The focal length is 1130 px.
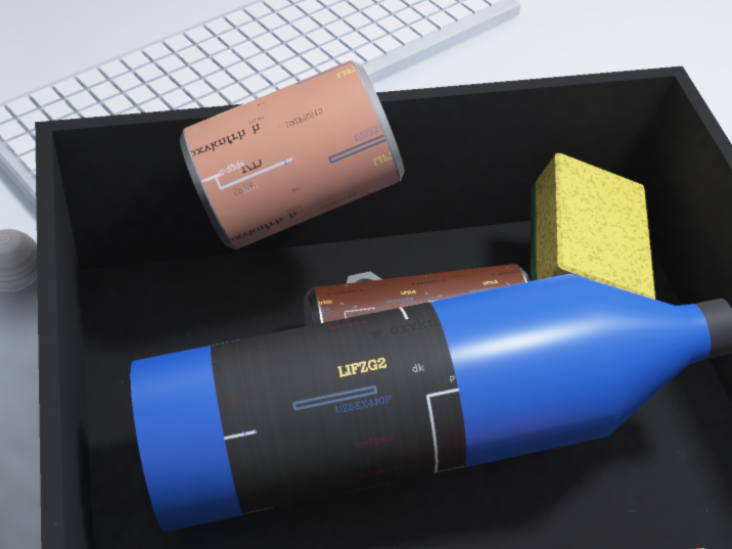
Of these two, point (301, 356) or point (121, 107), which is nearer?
point (301, 356)

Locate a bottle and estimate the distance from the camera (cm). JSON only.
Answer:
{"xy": [406, 393], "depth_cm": 54.4}

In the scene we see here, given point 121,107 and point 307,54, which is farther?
point 307,54

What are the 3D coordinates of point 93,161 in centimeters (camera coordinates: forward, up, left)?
(66.5, 6.7, 16.1)

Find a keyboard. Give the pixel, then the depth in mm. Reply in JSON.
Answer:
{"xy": [253, 55], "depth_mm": 872}

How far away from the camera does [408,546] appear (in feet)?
1.989

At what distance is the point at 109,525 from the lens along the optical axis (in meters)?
0.606

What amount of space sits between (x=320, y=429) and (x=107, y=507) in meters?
0.149

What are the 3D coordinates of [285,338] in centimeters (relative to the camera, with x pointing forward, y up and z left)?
(56.5, -3.2, 4.0)

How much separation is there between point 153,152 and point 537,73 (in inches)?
14.23

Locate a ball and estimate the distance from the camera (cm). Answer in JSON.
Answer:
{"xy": [7, 260], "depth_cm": 69.0}

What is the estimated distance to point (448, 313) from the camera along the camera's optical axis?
1.860ft

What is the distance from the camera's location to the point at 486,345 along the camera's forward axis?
0.552 meters

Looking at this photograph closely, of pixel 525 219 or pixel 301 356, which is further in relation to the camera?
pixel 525 219

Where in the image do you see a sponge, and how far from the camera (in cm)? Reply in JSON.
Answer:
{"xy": [590, 227], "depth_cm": 67.1}

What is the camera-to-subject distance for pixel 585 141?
2.414ft

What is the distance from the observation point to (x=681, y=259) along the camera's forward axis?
2.389ft

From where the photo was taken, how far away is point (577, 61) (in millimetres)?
915

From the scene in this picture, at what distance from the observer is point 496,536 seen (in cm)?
61.3

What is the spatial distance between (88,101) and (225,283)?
0.197m

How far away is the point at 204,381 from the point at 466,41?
0.479m
